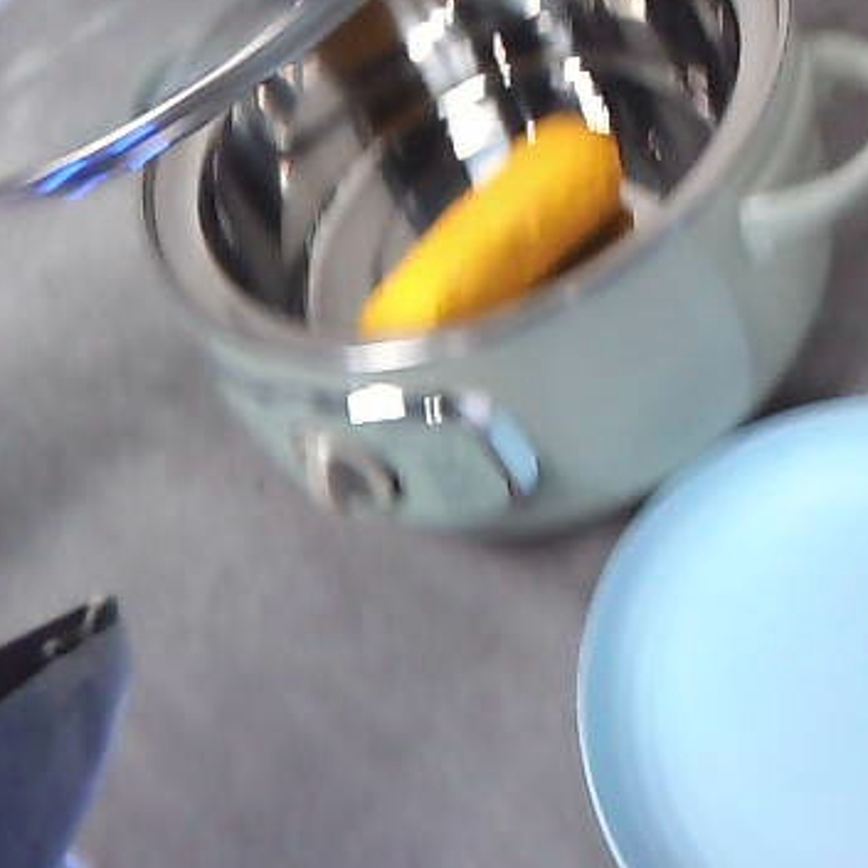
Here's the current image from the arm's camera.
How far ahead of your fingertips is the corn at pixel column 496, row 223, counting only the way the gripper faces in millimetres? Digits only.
298
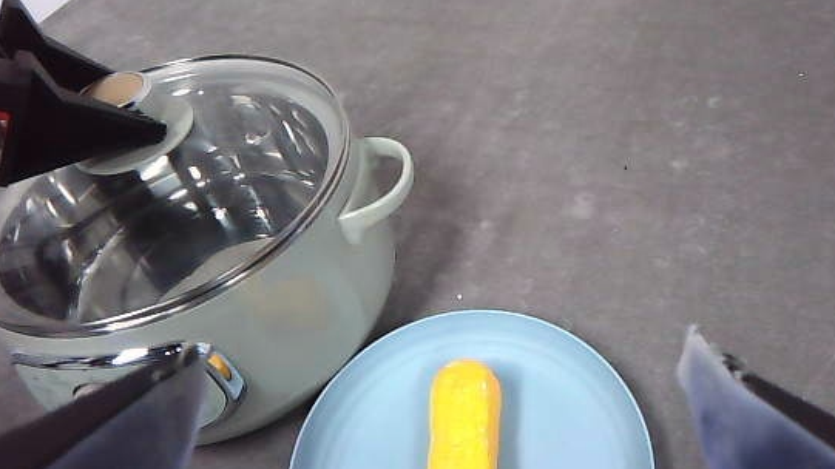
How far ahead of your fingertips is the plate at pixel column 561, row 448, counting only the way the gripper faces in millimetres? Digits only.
210
